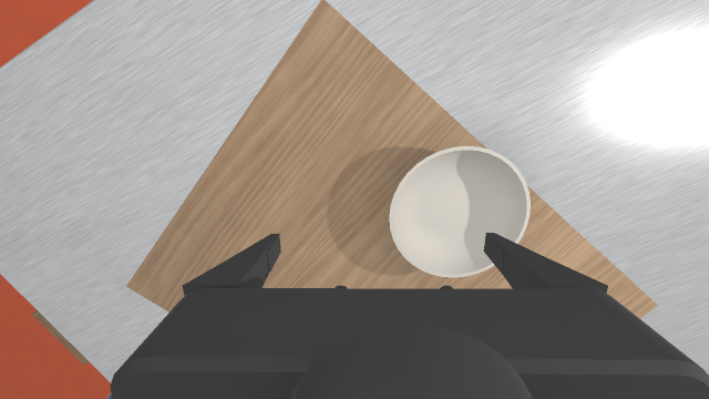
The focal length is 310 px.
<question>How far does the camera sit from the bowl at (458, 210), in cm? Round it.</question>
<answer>Roughly 28 cm</answer>
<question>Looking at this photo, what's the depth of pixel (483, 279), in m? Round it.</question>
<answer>Roughly 0.31 m</answer>
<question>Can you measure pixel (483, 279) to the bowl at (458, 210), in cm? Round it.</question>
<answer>Roughly 8 cm</answer>
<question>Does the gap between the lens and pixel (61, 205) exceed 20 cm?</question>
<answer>Yes</answer>
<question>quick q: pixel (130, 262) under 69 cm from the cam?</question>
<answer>Yes</answer>
